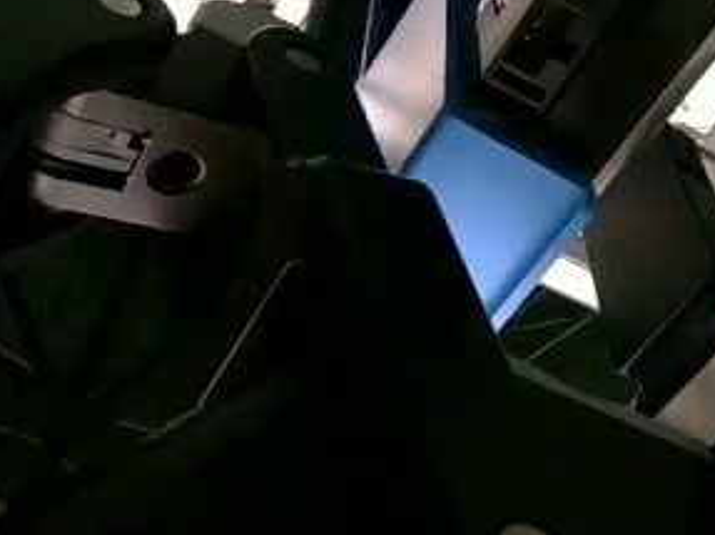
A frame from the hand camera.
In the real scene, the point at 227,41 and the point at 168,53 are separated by 0.9 cm, point to point.
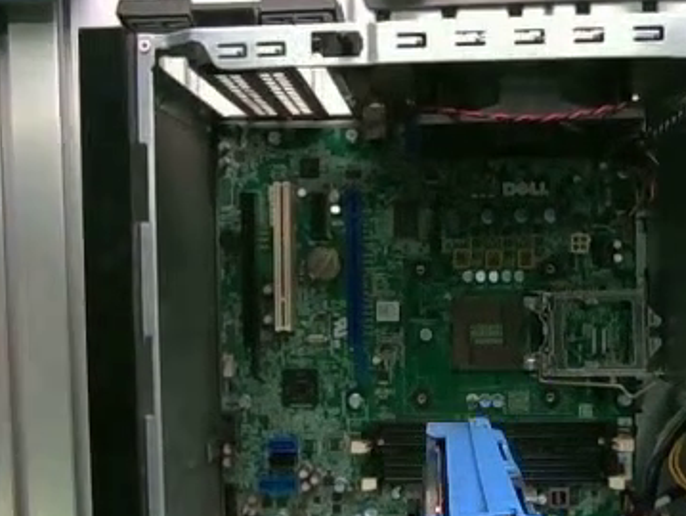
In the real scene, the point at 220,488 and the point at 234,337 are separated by 9.1 cm, point to point.
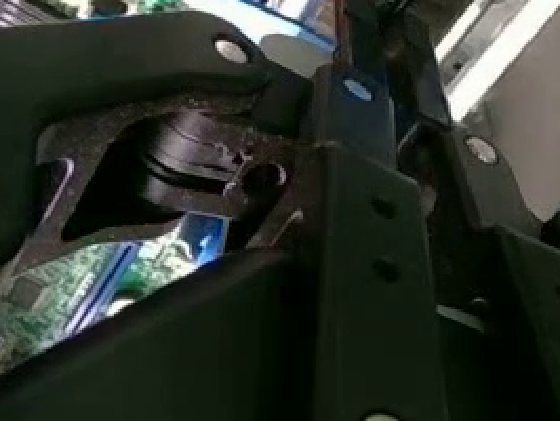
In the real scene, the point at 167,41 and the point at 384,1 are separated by 6.3 cm, point to point.
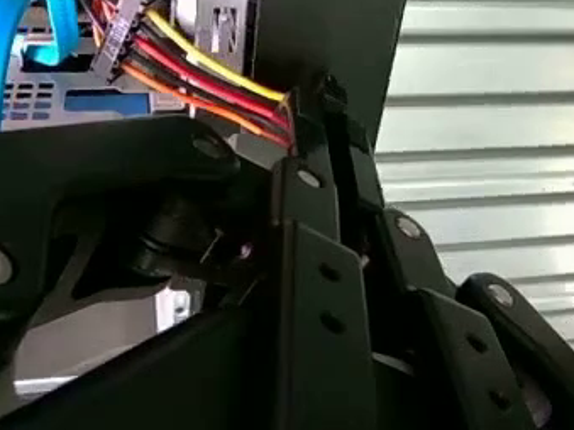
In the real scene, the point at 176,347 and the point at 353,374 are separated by 2.1 cm, point to point.
